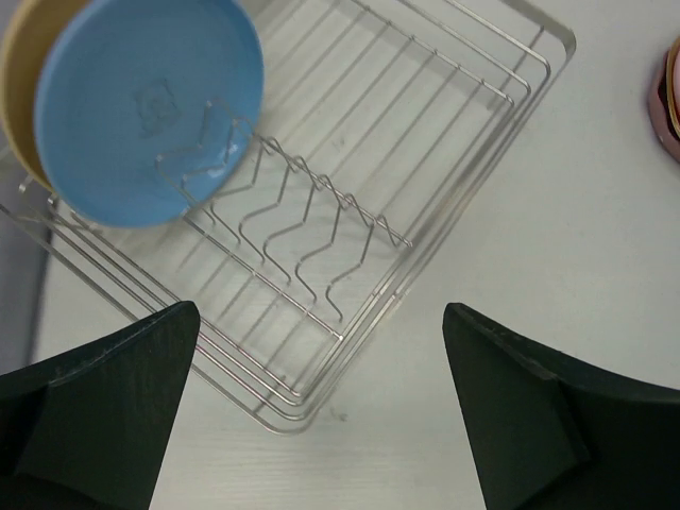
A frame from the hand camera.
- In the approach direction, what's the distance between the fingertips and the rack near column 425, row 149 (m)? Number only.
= 0.284
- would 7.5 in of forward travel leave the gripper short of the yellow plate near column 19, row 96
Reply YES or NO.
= NO.
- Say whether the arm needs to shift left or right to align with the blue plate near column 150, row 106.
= left
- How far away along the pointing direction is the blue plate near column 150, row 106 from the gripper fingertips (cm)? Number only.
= 21.4
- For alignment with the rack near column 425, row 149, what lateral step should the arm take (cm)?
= right by 9.7
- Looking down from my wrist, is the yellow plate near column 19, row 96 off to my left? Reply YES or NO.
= YES.
